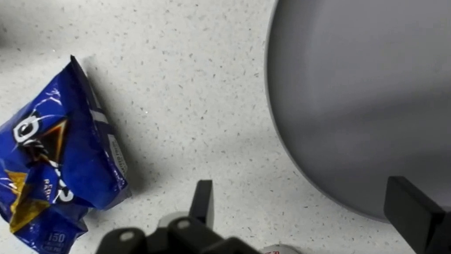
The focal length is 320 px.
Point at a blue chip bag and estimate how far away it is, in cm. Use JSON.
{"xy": [48, 163], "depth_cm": 25.3}
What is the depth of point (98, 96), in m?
0.27
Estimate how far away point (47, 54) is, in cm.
26.0
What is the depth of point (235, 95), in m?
0.26
